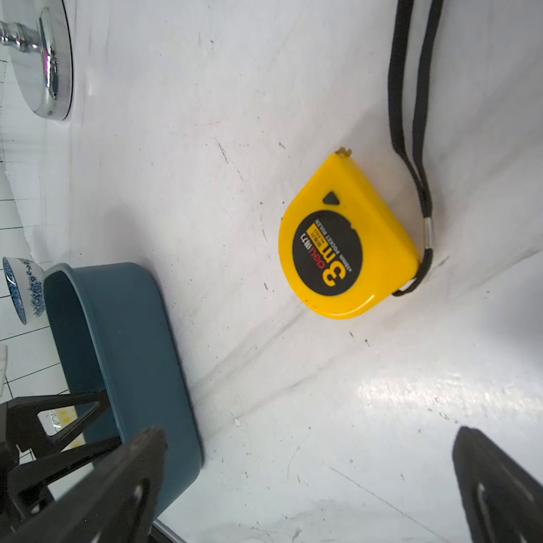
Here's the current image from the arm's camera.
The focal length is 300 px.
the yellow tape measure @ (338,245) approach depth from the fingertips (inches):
2.2
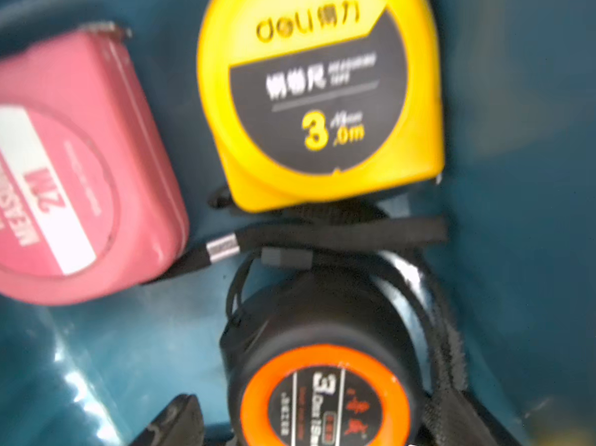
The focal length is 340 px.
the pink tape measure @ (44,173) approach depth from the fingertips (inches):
0.4
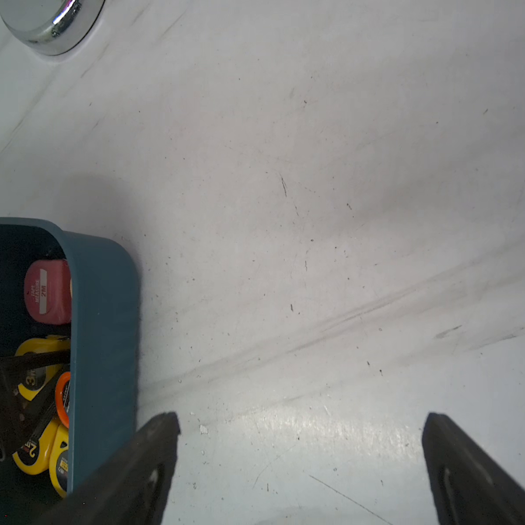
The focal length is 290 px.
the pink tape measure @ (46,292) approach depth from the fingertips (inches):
6.8
